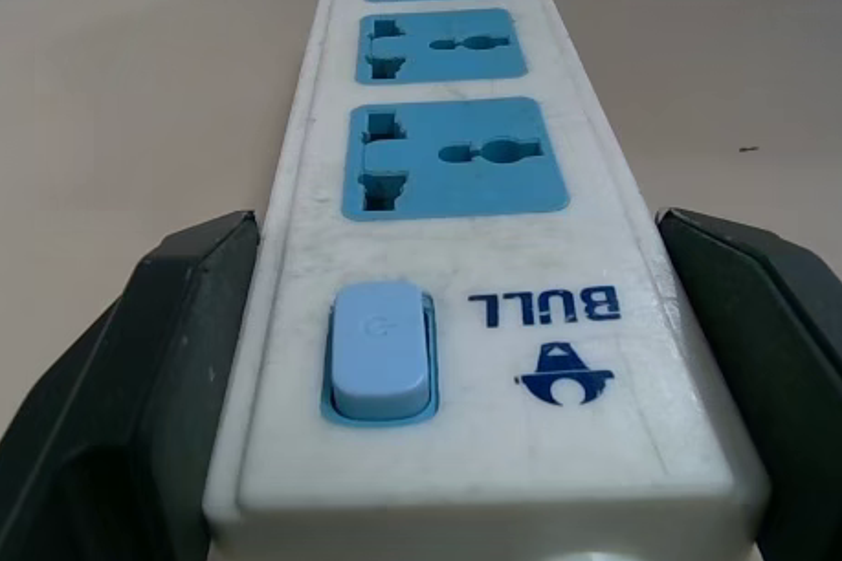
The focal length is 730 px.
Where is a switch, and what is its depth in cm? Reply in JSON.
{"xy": [380, 369], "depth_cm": 7.6}
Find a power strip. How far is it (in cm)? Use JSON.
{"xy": [479, 409], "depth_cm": 7.6}
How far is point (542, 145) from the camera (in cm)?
11.8
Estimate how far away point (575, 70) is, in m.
0.142
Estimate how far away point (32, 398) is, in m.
0.065
